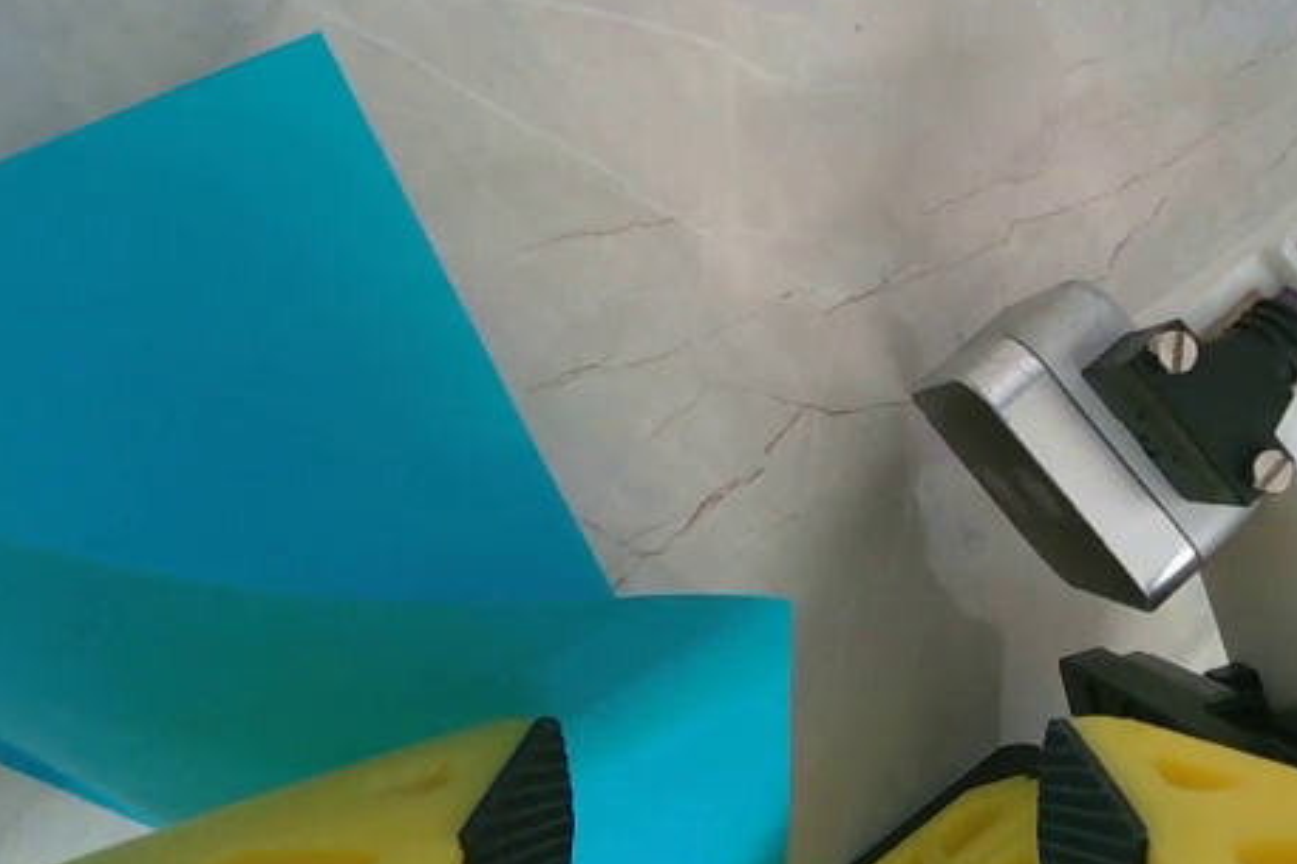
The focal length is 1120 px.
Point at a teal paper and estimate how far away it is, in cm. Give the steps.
Location: (196, 358)
Opposite edges: (86, 127), (276, 591)
Size in pixels = sqrt((276 - 86)^2 + (591 - 127)^2) = 501 px
Actual size ≈ 5.0 cm
Depth = focal length * actual size / size in pixels = 1120 * 5.0 / 501 = 11.2 cm
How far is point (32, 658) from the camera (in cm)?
10.2
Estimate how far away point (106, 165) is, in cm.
10.6
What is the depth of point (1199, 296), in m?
0.138
